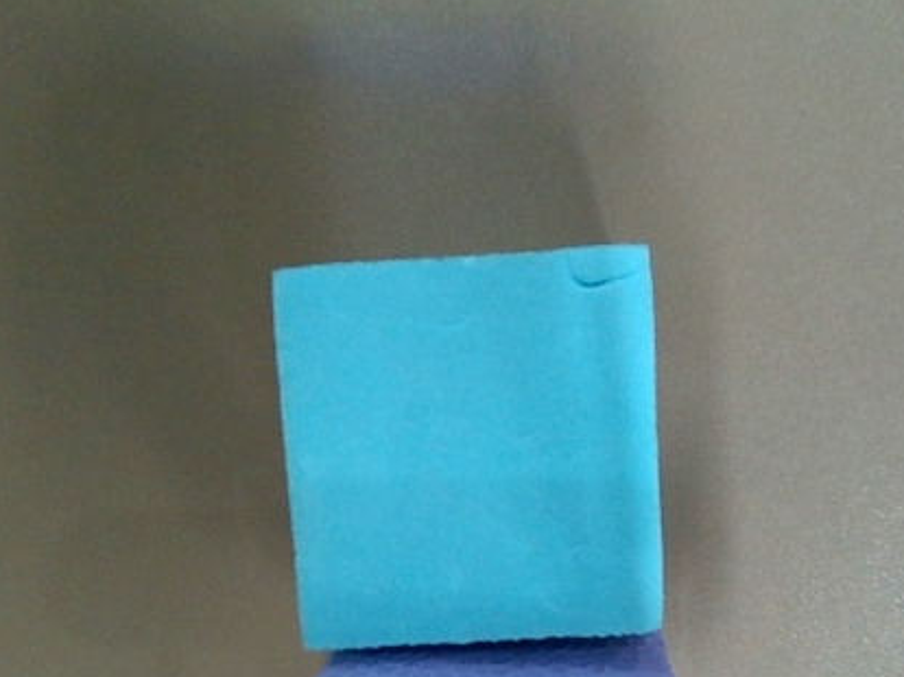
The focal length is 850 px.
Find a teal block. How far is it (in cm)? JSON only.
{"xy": [472, 448], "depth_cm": 13.0}
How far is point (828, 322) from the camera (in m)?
0.181
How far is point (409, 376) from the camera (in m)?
0.129
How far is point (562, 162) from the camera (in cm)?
18.6
